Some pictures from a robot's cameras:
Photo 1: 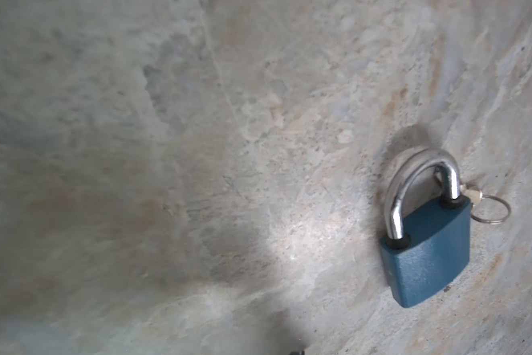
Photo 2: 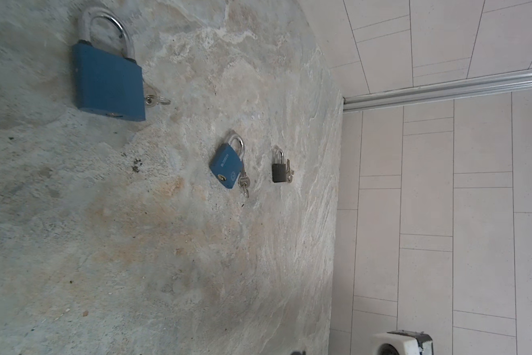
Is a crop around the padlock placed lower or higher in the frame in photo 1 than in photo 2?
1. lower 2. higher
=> 1
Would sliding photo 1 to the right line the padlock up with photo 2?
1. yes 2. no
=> 2
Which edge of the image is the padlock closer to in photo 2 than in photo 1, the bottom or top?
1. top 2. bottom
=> 1
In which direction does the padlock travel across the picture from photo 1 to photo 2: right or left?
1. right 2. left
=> 2
